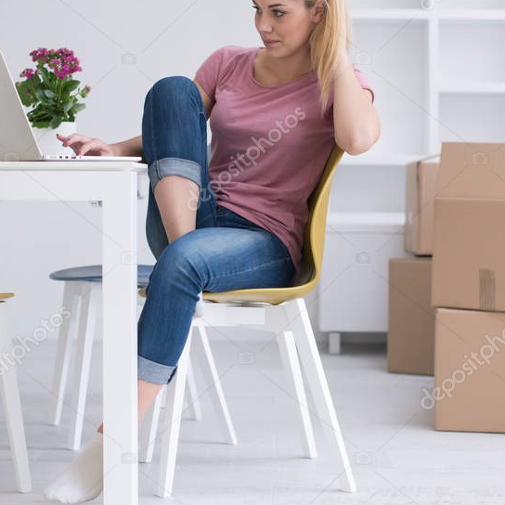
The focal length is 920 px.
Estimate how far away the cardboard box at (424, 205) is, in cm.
324.6
